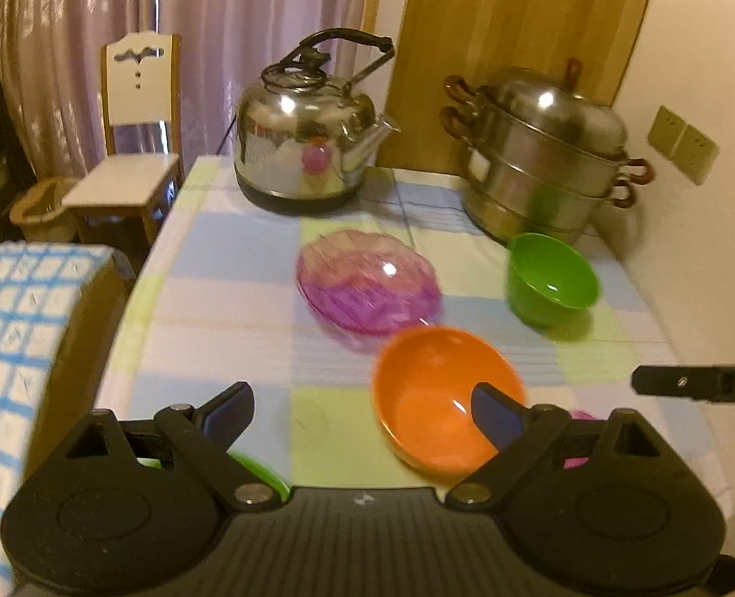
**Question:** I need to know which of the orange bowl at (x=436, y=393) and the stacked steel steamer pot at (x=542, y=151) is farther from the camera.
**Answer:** the stacked steel steamer pot

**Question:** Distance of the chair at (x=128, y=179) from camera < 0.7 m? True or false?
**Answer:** false

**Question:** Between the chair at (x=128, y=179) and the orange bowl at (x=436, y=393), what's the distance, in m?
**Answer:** ~1.363 m

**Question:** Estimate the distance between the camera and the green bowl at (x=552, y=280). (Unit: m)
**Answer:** ~0.515 m

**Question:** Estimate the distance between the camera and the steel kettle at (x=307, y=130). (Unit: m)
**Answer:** ~0.471 m

